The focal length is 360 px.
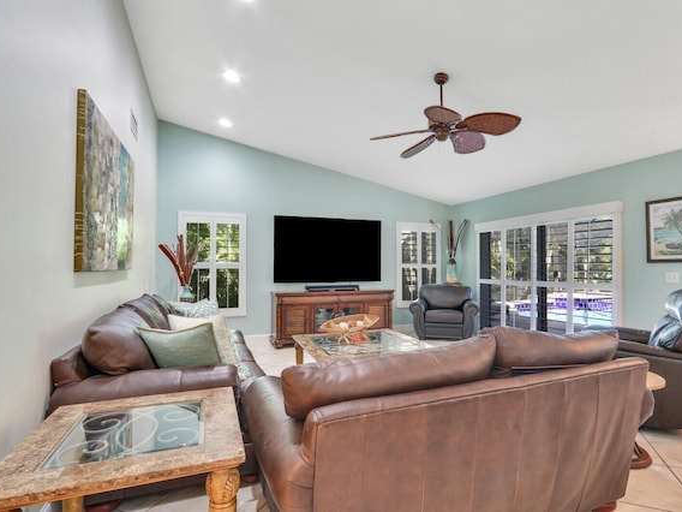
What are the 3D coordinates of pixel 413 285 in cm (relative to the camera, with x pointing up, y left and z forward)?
(-53, -131, 641)

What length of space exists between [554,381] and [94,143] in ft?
8.71

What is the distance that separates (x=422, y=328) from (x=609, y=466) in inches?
149

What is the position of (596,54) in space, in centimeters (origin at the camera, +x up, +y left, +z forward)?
(139, -177, 244)

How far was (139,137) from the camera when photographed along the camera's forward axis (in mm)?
3722

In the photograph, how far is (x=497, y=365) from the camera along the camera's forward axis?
146cm

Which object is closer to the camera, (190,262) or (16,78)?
(16,78)

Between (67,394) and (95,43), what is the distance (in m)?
2.07

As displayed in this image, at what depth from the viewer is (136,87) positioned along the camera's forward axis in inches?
139

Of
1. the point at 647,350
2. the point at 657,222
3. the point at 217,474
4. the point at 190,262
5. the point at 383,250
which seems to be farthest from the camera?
the point at 383,250

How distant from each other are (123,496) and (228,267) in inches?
149

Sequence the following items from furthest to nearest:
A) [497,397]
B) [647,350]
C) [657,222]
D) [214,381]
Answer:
[657,222], [647,350], [214,381], [497,397]

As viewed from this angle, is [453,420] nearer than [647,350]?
Yes

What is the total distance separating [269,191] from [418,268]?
2.92m

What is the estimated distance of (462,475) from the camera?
126 cm

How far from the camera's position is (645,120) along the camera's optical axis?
3159 mm

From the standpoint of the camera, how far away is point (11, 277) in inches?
53.0

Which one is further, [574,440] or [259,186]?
[259,186]

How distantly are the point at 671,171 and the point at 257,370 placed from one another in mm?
4452

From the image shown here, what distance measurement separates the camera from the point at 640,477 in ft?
6.48

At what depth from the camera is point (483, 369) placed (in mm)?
1397

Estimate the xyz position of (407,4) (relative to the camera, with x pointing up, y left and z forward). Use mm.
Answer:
(1619, -431, 2301)

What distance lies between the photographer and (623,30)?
7.22ft
